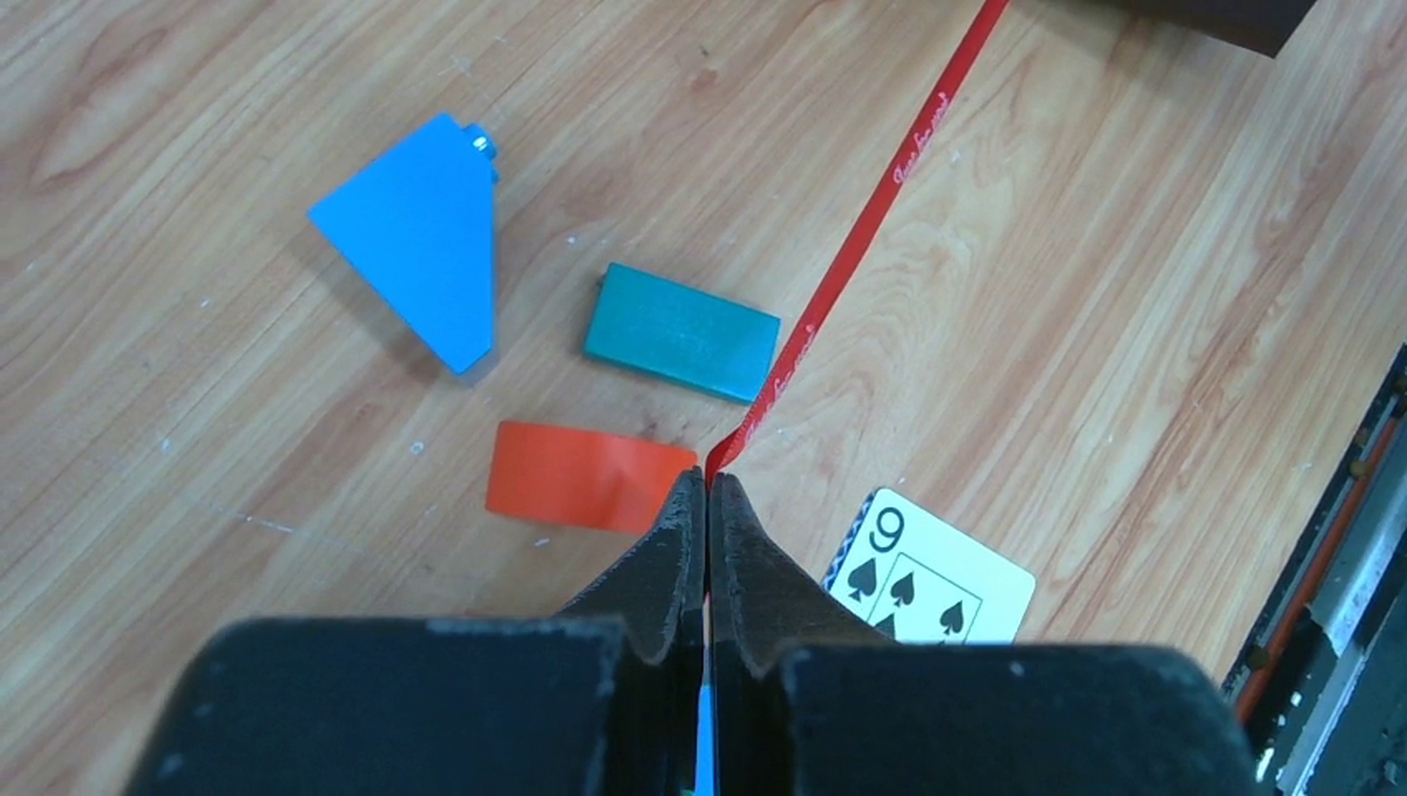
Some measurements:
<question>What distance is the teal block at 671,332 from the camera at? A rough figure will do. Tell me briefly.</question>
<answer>The camera sees the teal block at 671,332 at a depth of 19 cm.</answer>
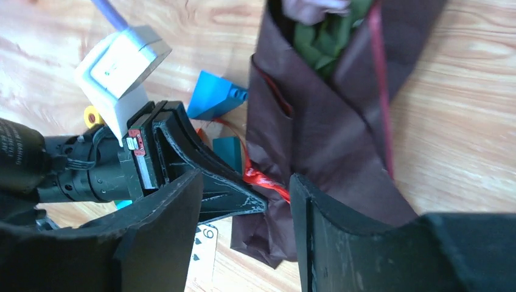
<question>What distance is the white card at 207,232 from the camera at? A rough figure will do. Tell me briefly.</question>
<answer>The camera sees the white card at 207,232 at a depth of 28 cm.</answer>
